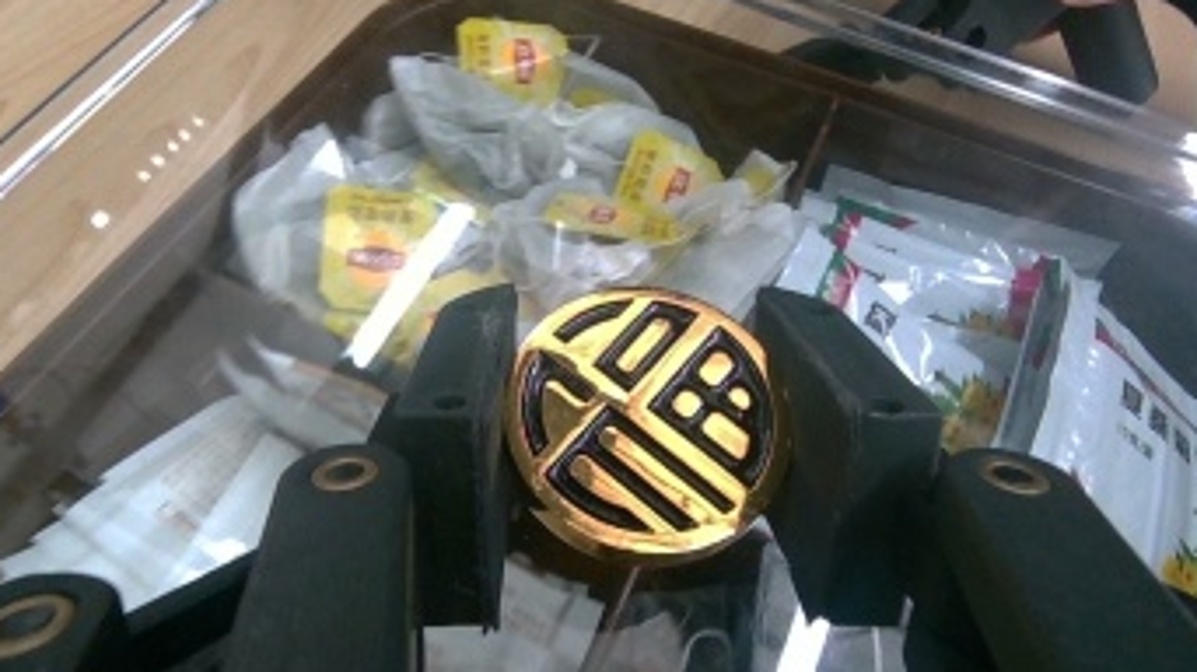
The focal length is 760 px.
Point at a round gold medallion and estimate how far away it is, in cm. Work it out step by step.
Position in the image: (642, 404)
Endpoints: (644, 292), (644, 561)
Size in the image = 561 - 292 = 269 px
Actual size ≈ 3.4 cm
Depth = focal length · actual size / size in the image = 760 · 3.4 / 269 = 9.6 cm
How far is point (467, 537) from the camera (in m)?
0.078
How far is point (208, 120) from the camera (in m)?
0.277
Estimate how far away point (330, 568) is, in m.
0.059
